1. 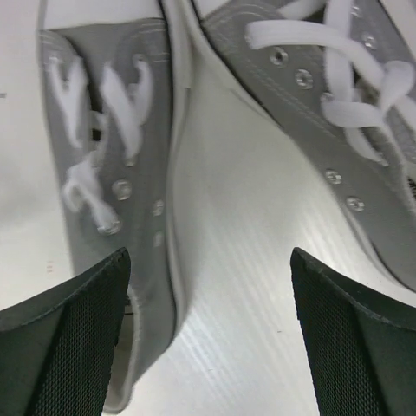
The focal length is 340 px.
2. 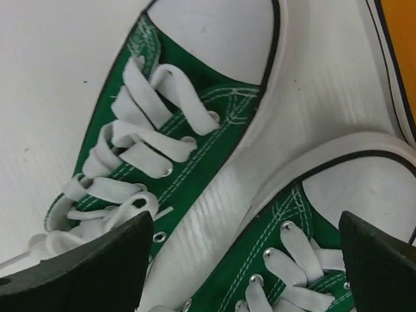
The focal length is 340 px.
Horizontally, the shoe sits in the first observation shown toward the right.
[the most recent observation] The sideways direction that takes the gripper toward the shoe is right.
